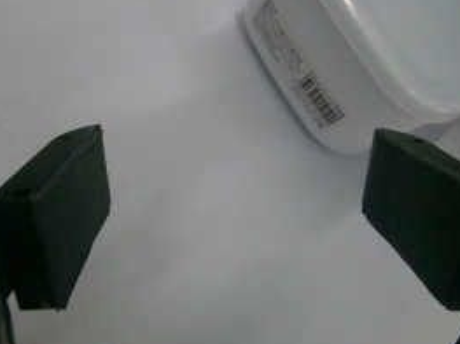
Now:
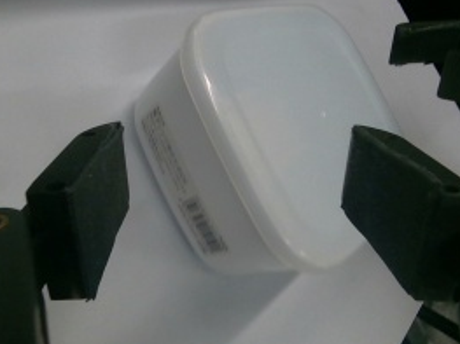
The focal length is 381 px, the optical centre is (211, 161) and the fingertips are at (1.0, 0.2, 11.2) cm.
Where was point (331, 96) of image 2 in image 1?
out of view
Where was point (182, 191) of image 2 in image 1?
[297, 71]
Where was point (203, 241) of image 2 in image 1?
[319, 116]
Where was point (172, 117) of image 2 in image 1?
[283, 1]
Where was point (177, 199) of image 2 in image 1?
[291, 82]
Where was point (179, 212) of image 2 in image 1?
[293, 93]
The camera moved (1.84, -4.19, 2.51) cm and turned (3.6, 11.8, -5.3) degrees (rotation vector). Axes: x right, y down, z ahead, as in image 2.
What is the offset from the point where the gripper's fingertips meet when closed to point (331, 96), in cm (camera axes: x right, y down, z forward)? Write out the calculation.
In image 1: out of view, so can't triangulate
Estimated depth ≈ 18.0 cm
Right of the camera = (x − centre x) × depth / focal length = (331 − 211) × 18.0 / 381 = 5.7 cm
Down from the camera = (y − centre y) × depth / focal length = (96 − 161) × 18.0 / 381 = -3.1 cm
From the fingertips = (right, down, depth) − fingertips = (5.7, -3.1, 18.0) − (1.0, 0.2, 11.2) = (4.7, -3.3, 6.8) cm
Would the fingertips close on that exact spot? no
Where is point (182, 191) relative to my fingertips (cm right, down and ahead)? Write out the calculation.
In image 1: (297, 71)
Lens distortion: small
Corrected for the turn = (297, 71) rotated by (-3.6, -11.8, 5.3) degrees = (223, 102)
Parallax in y = 102 − 191 = -89 px
Pixels from centre = 102 − 161 = -59 px
Depth = (focal length × move down − pixels from centre × move ahead) / parallax = (381 × (-4.19) − (-59) × 2.51) / (-89) = (-1596.39 − (-148.09)) / (-89) = -1448.3 / (-89) = 16.3 cm
Right of the camera = (x − centre x) × depth / focal length = (182 − 211) × 16.3 / 381 = -1.2 cm
Down from the camera = (y − centre y) × depth / focal length = (191 − 161) × 16.3 / 381 = 1.3 cm
From the fingertips = (right, down, depth) − fingertips = (-1.2, 1.3, 16.3) − (1.0, 0.2, 11.2) = (-2.2, 1.1, 5.1) cm
Would the fingertips close on that exact spot? no
